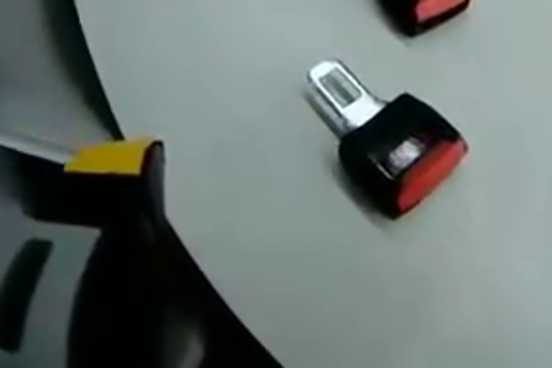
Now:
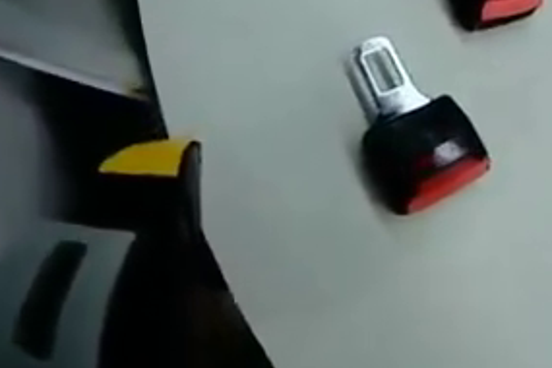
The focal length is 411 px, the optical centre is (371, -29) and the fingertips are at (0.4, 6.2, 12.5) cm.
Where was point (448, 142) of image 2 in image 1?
[420, 134]
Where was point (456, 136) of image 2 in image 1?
[426, 127]
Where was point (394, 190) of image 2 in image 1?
[380, 194]
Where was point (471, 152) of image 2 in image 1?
[445, 138]
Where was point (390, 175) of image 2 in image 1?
[373, 180]
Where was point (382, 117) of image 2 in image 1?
[349, 128]
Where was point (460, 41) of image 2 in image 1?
[404, 46]
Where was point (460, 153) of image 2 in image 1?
[434, 143]
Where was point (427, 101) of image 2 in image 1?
[388, 103]
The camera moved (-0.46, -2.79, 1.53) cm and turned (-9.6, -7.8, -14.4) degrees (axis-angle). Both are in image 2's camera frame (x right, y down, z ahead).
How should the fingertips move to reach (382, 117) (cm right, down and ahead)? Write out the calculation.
Match in image 1: (349, 128)
Lens distortion: small
With the camera's turn undone = (349, 128) rotated by (9.6, 7.8, 14.4) degrees = (376, 50)
Shift in y = 50 − 117 = -67 px
Pixels from centre = 50 − (-29) = 79 px
Depth = (focal length × move down − pixels from centre × move ahead) ÷ shift = (411 × (-2.79) − 79 × 1.53) ÷ (-67) = (-1146.69 − 120.87) ÷ (-67) = -1267.56 ÷ (-67) = 18.9 cm
Right of the camera ≈ 0.5 cm
Down from the camera ≈ 7.1 cm
Offset = (right, down, depth) − fingertips = (0.5, 7.1, 18.9) − (0.4, 6.2, 12.5) = (0.1, 0.9, 6.4) cm
Is that point where the fingertips would close? no
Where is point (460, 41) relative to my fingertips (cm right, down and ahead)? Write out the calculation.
Match in image 1: (404, 46)
Lens distortion: small
With the camera's turn undone = (404, 46) rotated by (9.6, 7.8, 14.4) degrees = (448, -10)
Shift in y = -10 − 41 = -51 px
Pixels from centre = -10 − (-29) = 19 px
Depth = (focal length × move down − pixels from centre × move ahead) ÷ shift = (411 × (-2.79) − 19 × 1.53) ÷ (-51) = (-1146.69 − 29.07) ÷ (-51) = -1175.76 ÷ (-51) = 23.1 cm
Right of the camera ≈ 5.1 cm
Down from the camera ≈ 4.1 cm
Offset = (right, down, depth) − fingertips = (5.1, 4.1, 23.1) − (0.4, 6.2, 12.5) = (4.7, -2.1, 10.6) cm
Is that point where the fingertips would close? no
